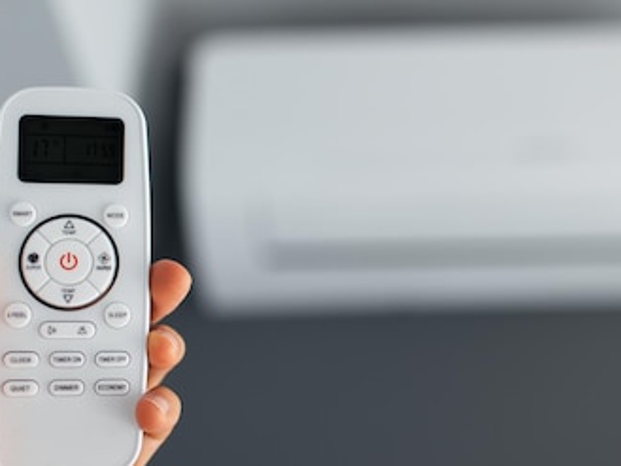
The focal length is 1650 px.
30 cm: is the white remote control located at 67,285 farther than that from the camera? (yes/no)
yes

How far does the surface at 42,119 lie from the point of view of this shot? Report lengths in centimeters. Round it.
64 cm

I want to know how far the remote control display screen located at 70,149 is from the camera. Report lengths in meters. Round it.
0.64 m

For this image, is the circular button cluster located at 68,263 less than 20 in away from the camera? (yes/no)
no

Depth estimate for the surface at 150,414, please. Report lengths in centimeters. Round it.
62 cm

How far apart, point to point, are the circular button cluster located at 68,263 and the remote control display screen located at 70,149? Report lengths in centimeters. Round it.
4 cm

